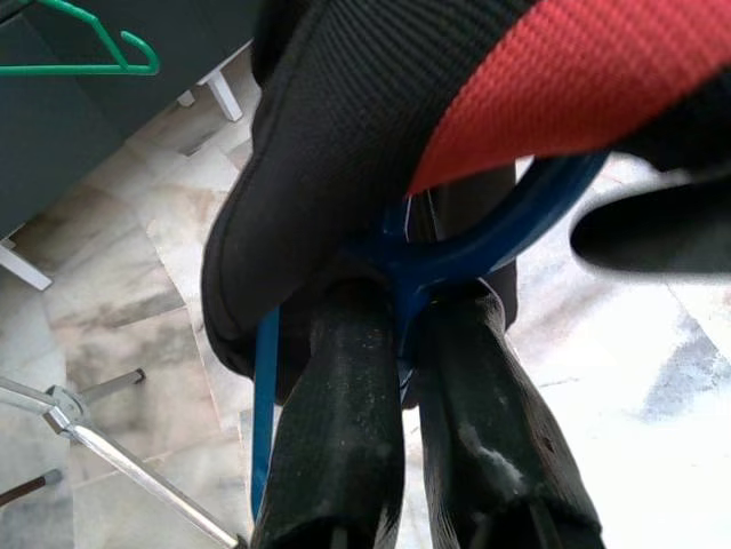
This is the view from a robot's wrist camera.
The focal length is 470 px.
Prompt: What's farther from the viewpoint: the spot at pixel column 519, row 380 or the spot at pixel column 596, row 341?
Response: The spot at pixel column 596, row 341

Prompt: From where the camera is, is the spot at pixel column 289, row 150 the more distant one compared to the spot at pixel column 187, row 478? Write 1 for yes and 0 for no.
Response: 0

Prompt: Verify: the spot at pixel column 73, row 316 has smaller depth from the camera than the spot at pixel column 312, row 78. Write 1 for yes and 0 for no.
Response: 0

